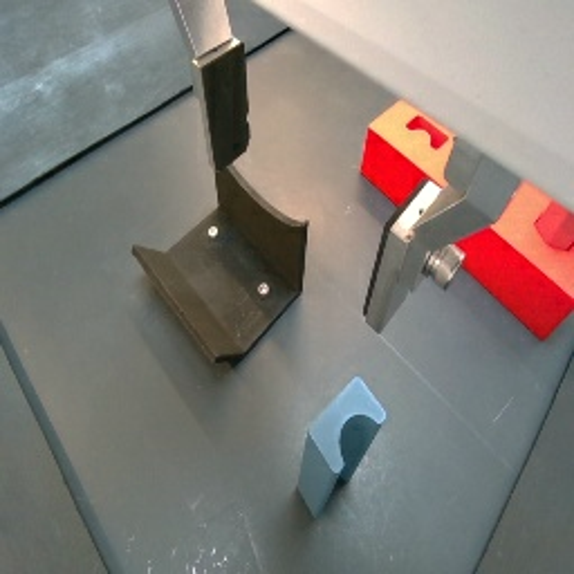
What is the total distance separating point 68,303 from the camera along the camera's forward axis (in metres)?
0.333

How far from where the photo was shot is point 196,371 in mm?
305

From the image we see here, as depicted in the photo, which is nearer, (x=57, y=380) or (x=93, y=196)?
(x=57, y=380)

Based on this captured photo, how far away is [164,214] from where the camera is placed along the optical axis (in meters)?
0.385

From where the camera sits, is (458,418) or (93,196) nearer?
(458,418)

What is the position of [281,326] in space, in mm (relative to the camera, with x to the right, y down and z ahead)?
(1, 28, 327)

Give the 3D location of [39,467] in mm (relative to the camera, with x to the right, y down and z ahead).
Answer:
(-174, 98, 250)

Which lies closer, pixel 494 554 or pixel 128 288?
pixel 494 554

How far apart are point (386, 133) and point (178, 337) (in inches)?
10.51

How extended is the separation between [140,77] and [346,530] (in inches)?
17.94

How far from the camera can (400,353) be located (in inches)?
12.45

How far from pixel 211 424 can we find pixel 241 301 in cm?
8.8

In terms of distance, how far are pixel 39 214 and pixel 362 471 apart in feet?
1.271

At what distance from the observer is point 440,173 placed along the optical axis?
349 millimetres

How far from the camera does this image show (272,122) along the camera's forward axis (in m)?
0.461

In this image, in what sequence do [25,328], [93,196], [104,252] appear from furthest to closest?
[93,196] > [104,252] > [25,328]

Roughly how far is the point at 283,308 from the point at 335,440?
15.5 centimetres

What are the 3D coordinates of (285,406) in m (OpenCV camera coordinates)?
(0.004, 0.075, 0.293)

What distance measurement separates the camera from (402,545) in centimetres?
24.9

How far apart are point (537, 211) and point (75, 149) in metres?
0.503

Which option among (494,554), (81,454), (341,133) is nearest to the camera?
(494,554)

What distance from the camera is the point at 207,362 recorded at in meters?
0.310

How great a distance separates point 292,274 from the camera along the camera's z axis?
327 millimetres
